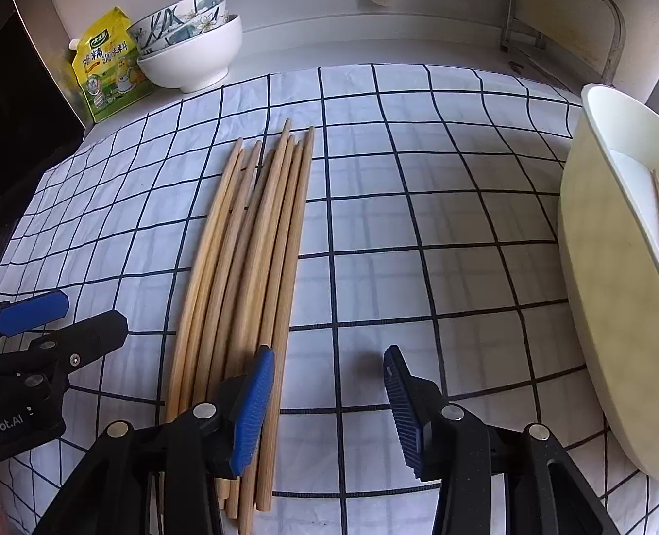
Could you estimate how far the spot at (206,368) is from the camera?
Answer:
about 12.6 cm
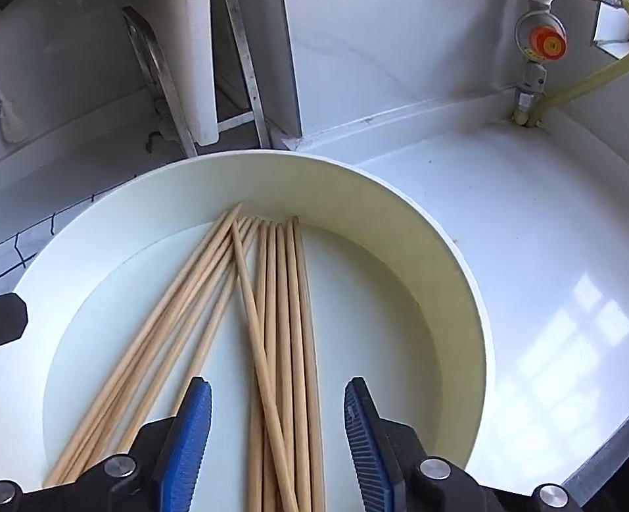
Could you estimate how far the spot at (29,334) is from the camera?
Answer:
about 22.1 cm
